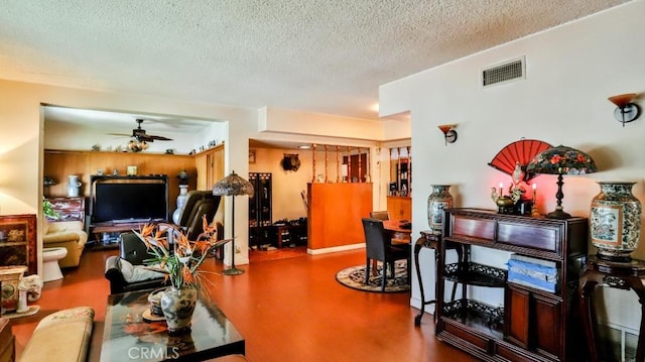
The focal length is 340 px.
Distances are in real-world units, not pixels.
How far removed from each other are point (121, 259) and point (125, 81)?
7.25 feet

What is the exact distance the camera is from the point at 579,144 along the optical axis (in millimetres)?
2590

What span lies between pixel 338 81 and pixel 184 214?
10.5ft

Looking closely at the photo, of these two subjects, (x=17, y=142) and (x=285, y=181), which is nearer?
(x=17, y=142)

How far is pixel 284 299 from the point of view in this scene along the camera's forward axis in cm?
404

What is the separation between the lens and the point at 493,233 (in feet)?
8.92

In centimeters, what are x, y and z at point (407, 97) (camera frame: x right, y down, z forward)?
(101, -99, 405)

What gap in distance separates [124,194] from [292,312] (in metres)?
5.87

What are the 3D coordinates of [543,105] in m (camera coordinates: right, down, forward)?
(1.82, -0.62, 2.80)

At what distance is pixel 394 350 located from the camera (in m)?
2.85

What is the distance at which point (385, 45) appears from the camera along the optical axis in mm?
3123

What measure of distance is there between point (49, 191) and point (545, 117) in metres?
8.73

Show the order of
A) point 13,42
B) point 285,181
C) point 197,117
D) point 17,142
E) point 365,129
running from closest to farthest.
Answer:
point 13,42 → point 17,142 → point 197,117 → point 365,129 → point 285,181

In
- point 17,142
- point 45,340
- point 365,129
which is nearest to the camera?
point 45,340

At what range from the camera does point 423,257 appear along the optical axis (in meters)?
3.83

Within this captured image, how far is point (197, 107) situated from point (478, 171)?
421cm

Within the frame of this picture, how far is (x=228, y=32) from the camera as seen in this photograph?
2838 millimetres

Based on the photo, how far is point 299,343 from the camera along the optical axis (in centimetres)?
298

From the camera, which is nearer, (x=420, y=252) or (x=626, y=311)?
(x=626, y=311)

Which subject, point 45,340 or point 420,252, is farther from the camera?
point 420,252

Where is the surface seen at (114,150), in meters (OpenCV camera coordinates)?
(-4.76, -0.69, 7.80)

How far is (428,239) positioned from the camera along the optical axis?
3295 mm

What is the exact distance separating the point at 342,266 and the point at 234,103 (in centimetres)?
317
